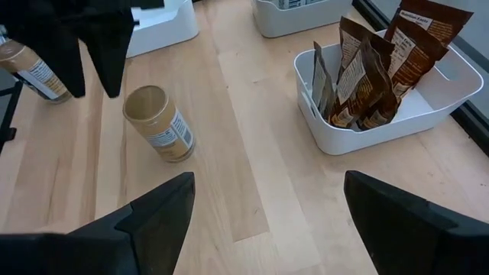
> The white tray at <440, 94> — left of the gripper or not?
nope
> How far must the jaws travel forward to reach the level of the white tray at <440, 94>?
roughly 243mm
